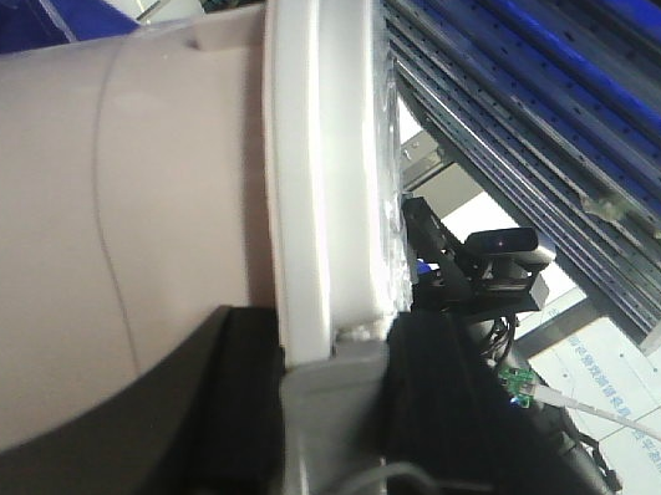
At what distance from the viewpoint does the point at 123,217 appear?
0.372 ft

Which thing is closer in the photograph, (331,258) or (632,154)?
(331,258)

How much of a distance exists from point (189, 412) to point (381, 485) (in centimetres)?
5.0

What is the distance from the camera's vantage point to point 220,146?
0.11 m

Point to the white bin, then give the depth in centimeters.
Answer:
(91, 199), 11.4 centimeters

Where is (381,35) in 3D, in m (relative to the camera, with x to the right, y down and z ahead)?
(0.011, -0.046, 0.133)

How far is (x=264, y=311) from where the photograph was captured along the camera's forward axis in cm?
10.6

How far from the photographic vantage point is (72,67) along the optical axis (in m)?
0.12

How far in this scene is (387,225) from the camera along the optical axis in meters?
0.12

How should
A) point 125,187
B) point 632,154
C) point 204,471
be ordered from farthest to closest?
1. point 632,154
2. point 125,187
3. point 204,471

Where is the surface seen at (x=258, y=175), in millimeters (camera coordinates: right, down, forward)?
(-13, -13, 111)

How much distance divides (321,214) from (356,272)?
1.1 cm

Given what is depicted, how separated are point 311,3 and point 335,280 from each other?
0.05 meters

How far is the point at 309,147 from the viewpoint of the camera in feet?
0.32

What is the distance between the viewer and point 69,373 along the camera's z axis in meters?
0.12

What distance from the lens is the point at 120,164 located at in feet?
0.37

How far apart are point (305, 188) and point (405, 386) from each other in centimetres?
3.4

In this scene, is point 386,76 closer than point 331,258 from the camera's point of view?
No
